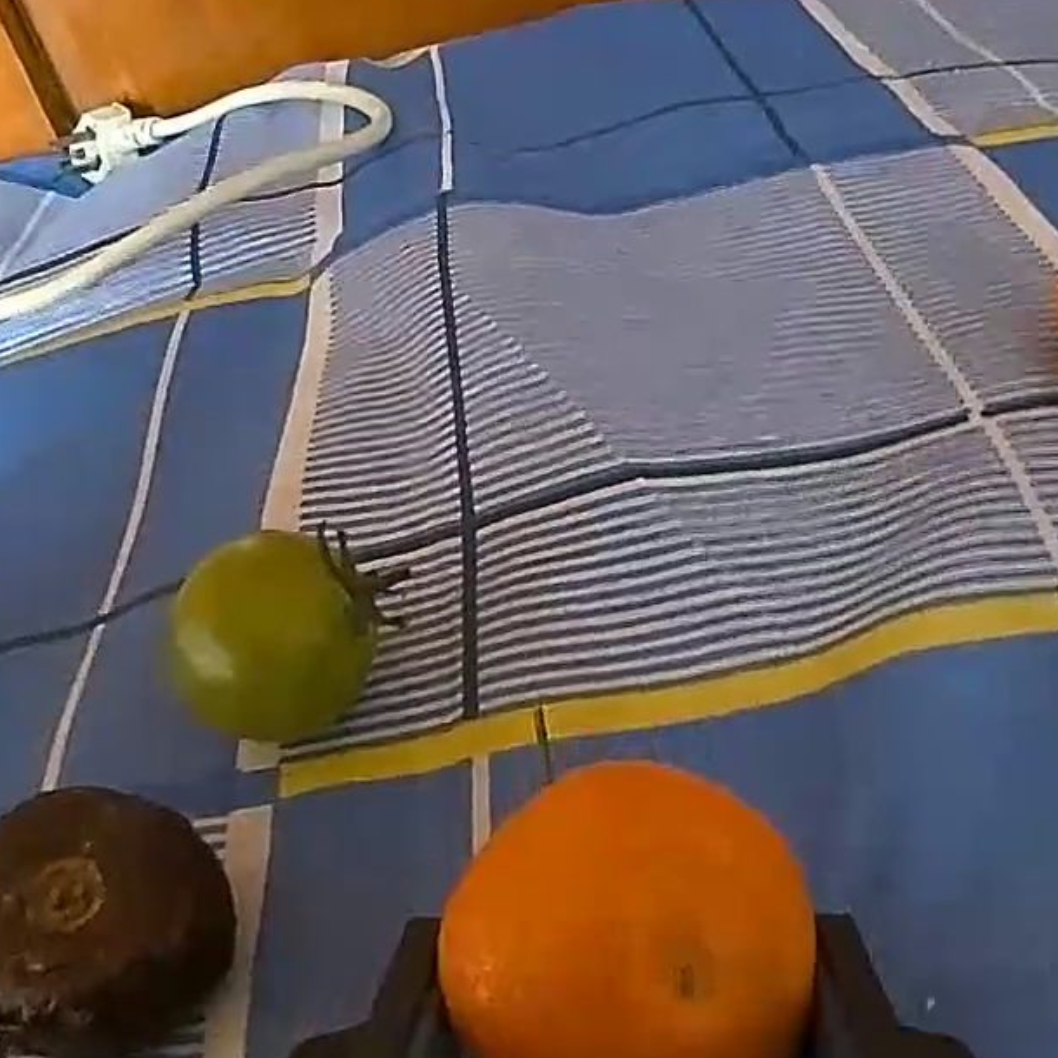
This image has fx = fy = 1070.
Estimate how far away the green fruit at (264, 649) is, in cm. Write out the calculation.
Physical size ≈ 3.2 cm
Endpoints: (232, 733), (310, 536)
Size in pixels = √((310 − 232)² + (733 − 536)²) = 212 px
Distance = focal length × physical size / size in pixels = 1070 × 3.2 / 212 = 16.2 cm
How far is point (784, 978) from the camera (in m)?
0.104
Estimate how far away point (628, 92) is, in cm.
29.5
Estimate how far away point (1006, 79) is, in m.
0.274
